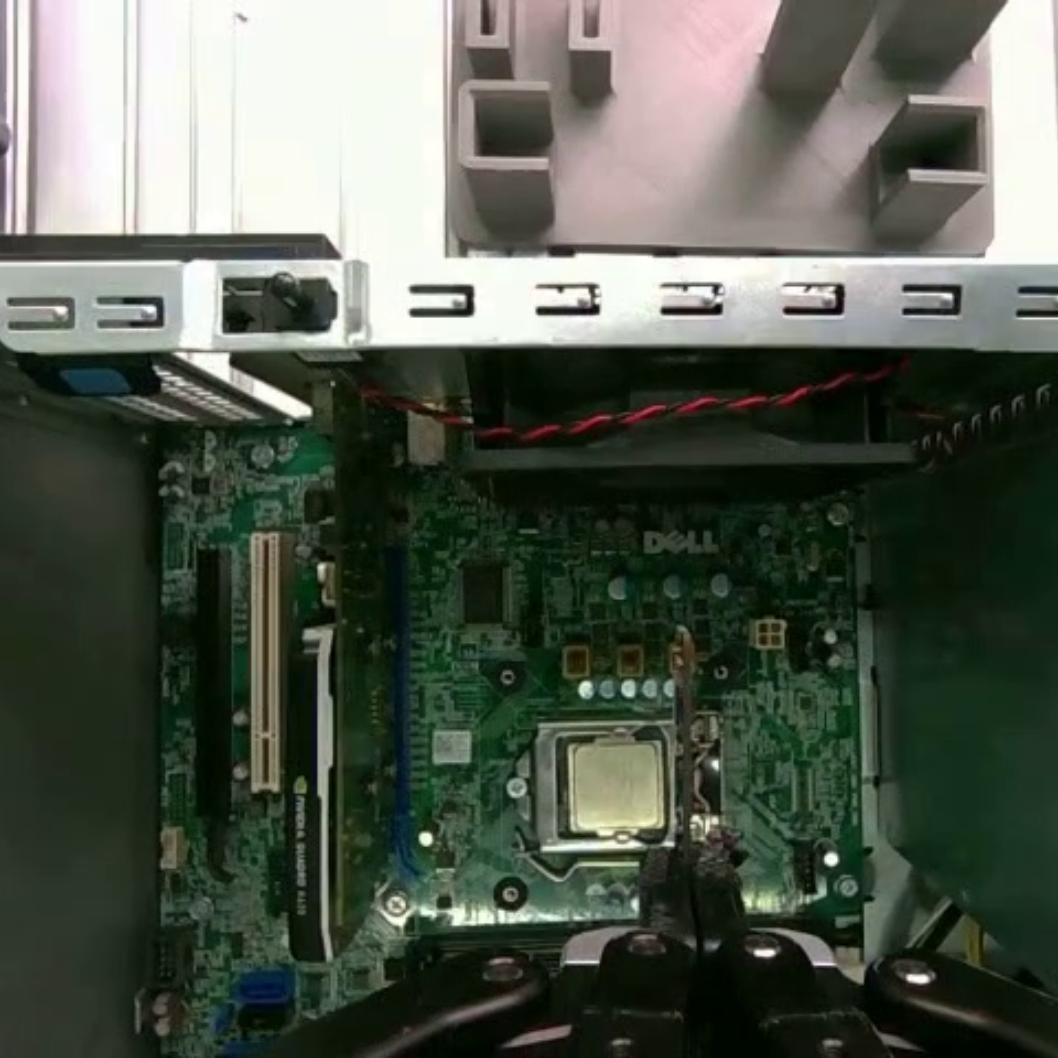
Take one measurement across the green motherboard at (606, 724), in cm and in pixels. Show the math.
Real size ≈ 24.3 cm
Endpoints: (164, 734), (858, 719)
Apparent size = sqrt((858 - 164)^2 + (734 - 719)^2) = 694 px
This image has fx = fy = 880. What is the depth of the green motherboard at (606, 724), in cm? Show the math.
Depth = focal length * real size / apparent size = 880 * 24.3 / 694 = 30.8 cm
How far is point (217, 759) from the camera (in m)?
0.294
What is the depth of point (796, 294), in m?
0.157
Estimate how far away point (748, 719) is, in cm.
31.1
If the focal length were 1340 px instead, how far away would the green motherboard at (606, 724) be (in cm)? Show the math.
Depth = focal length * real size / apparent size = 1340 * 24.3 / 694 = 46.9 cm
